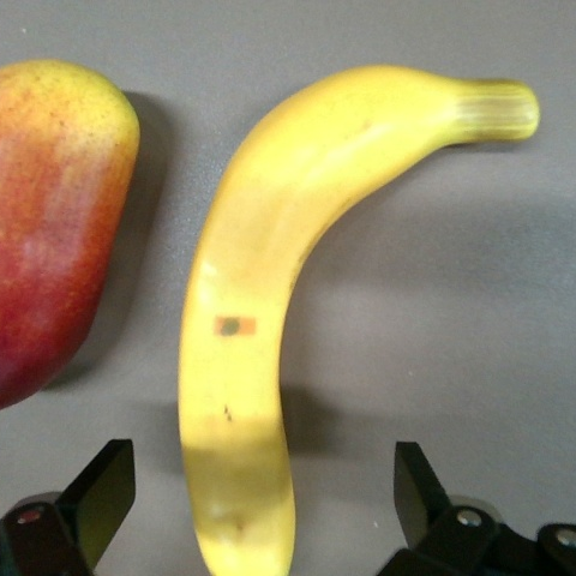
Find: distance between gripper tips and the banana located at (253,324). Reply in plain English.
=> From the end effector fingertips to the banana located at (253,324) it is 6.0 centimeters.
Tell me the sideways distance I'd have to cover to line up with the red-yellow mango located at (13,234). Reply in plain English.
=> The horizontal offset in the image from the tool tip to the red-yellow mango located at (13,234) is 6.5 centimeters to the left.
